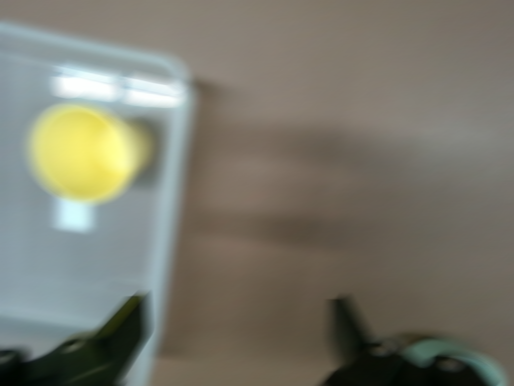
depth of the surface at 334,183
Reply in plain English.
Estimated at 34.2 cm.
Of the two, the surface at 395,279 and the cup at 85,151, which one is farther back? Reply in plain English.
My answer is the surface at 395,279.
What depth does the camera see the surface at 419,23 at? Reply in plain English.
That's 30.6 cm.
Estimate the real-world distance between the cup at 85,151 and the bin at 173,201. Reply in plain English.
I'd say 9.8 cm.
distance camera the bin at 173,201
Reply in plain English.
Around 34.1 cm.
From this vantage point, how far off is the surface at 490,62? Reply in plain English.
Maybe 31.8 cm.
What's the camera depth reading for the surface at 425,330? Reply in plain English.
Looks like 39.1 cm.
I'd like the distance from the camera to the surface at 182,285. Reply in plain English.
Around 36.5 cm.
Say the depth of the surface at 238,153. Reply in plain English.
About 33.1 cm from the camera.
